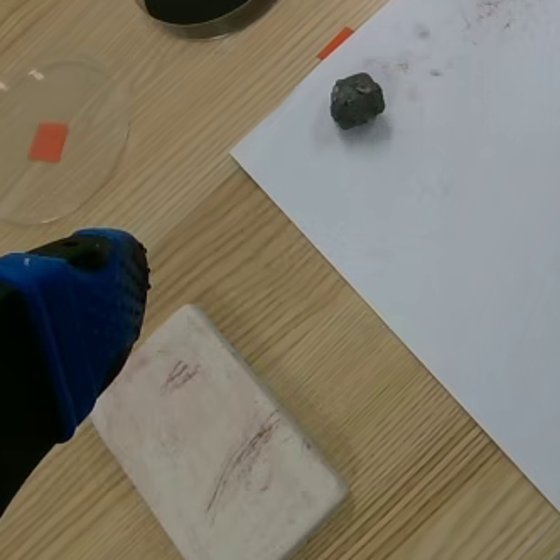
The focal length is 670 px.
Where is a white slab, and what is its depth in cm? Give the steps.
Location: (235, 483)
Endpoints: (150, 507), (274, 402)
Size in pixels = sqrt((274 - 150)^2 + (507 - 402)^2) = 162 px
Actual size ≈ 6.2 cm
Depth = focal length * actual size / size in pixels = 670 * 6.2 / 162 = 25.6 cm
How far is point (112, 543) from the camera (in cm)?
26.5
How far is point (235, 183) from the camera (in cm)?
29.9
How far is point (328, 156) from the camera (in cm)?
28.9
